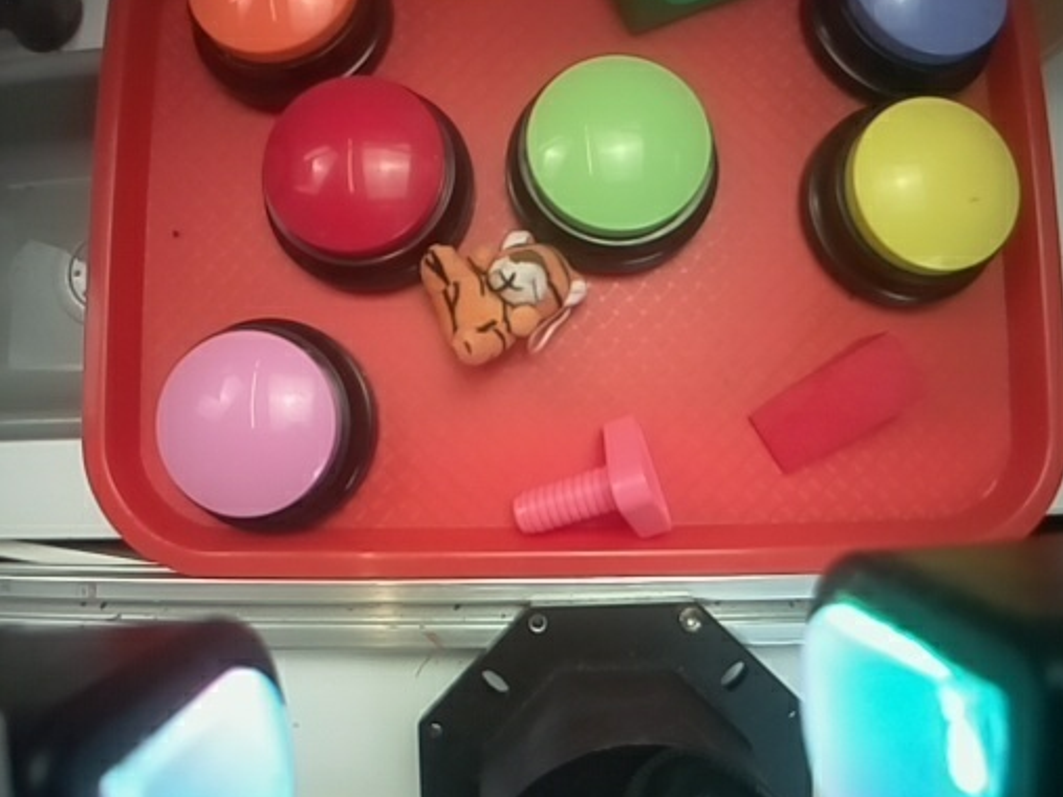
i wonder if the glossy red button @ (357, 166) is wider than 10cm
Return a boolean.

False

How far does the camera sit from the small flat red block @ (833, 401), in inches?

Roughly 11.0in.

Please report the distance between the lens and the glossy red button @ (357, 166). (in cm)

Roughly 25.4cm.

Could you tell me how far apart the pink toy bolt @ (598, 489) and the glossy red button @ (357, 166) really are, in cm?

Roughly 15.0cm.

